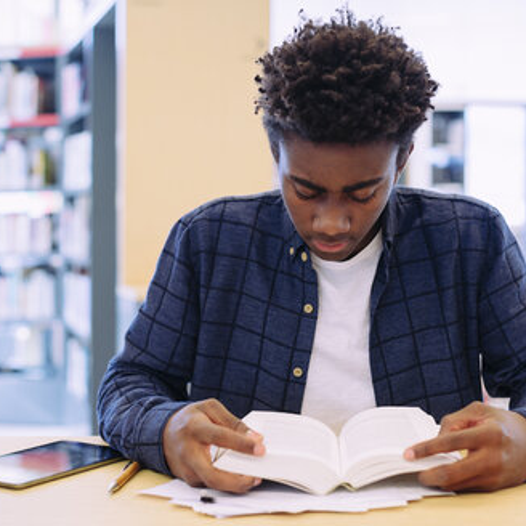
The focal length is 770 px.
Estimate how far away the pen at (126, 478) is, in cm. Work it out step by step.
Opposite edges: (137, 462), (109, 494)
Actual span across the view ≈ 5.4 cm
Apparent span = sqrt((137 - 109)^2 + (494 - 462)^2) = 43 px
Depth = focal length * actual span / apparent span = 770 * 5.4 / 43 = 96.7 cm
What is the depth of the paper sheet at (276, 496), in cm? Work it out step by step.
Opposite edges: (154, 496), (444, 492)
Actual span across the view ≈ 33.2 cm
Apparent span = sqrt((444 - 154)^2 + (496 - 492)^2) = 290 px
Depth = focal length * actual span / apparent span = 770 * 33.2 / 290 = 88.2 cm
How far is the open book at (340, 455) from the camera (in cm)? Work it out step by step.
Opposite edges: (212, 464), (461, 455)
Actual span across the view ≈ 29.3 cm
Apparent span = sqrt((461 - 212)^2 + (464 - 455)^2) = 249 px
Depth = focal length * actual span / apparent span = 770 * 29.3 / 249 = 90.6 cm
